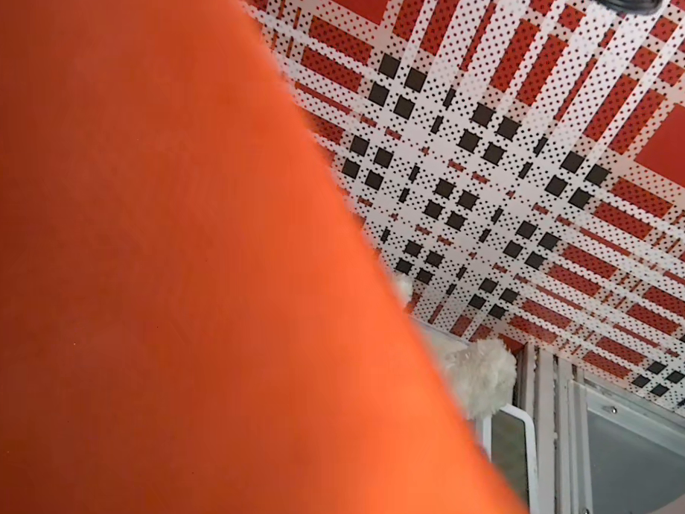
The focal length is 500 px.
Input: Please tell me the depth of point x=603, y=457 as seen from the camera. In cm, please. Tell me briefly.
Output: About 59.8 cm.
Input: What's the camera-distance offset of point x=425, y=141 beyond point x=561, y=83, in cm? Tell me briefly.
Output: Close to 9.2 cm.
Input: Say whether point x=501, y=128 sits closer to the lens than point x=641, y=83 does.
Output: nope
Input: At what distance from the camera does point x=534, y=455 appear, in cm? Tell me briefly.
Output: 52.4 cm.
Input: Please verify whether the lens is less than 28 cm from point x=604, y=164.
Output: nope
